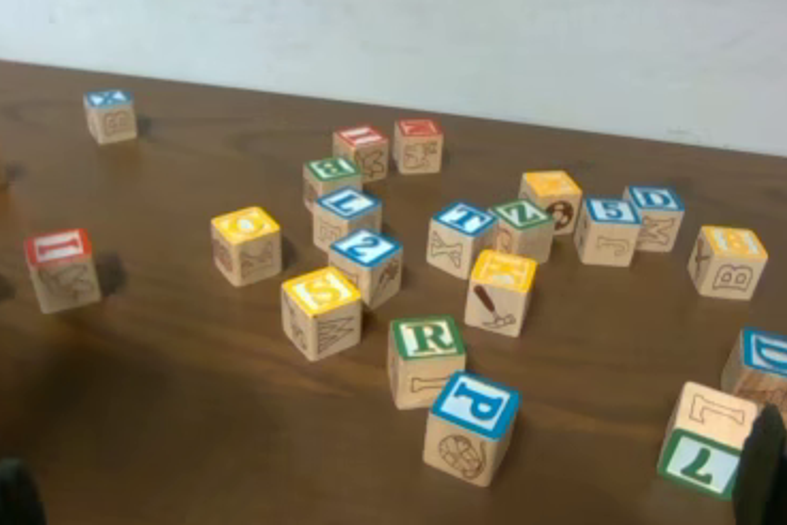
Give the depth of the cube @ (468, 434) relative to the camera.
27.2 cm
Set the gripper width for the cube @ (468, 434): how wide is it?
3.3 cm
